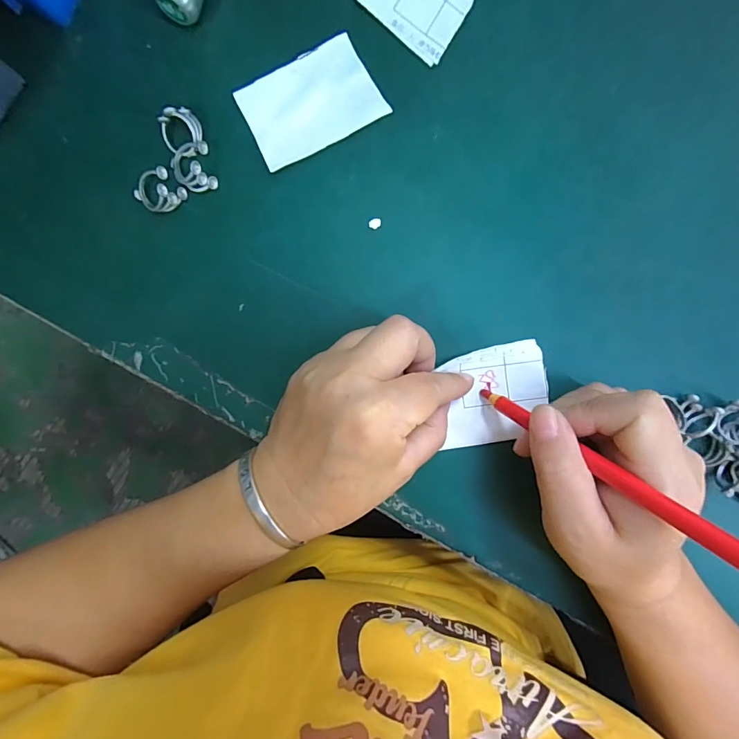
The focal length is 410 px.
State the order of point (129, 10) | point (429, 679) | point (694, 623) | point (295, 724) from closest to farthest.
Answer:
point (295, 724)
point (429, 679)
point (694, 623)
point (129, 10)

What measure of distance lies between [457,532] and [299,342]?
0.145 metres

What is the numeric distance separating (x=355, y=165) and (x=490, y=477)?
0.196 meters

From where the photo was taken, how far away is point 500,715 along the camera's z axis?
17.1 cm

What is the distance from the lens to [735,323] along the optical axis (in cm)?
24.2

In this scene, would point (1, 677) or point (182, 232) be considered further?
point (182, 232)

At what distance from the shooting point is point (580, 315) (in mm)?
240

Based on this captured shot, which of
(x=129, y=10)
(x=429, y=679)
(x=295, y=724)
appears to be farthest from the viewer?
(x=129, y=10)

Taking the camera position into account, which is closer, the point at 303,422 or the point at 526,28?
the point at 303,422

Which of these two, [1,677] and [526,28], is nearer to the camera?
[1,677]

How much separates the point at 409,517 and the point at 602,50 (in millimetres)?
289

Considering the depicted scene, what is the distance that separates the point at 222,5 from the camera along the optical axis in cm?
22.2

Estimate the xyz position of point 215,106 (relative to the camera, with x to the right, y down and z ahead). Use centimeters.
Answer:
(-8.5, -14.6, 22.7)

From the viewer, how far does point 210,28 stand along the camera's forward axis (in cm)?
22.3

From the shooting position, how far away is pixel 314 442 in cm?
18.4

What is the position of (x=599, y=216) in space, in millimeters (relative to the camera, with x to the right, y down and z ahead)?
(132, -88, 235)

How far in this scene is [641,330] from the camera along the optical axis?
0.241 metres

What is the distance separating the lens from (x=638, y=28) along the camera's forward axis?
233 millimetres

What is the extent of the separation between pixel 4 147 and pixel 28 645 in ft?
0.825

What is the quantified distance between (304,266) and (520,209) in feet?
0.415

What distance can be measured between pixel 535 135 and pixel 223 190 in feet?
0.587

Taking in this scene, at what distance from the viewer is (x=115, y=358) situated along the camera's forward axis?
9.20 inches

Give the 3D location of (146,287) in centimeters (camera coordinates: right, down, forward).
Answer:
(-12.7, -4.6, 23.2)
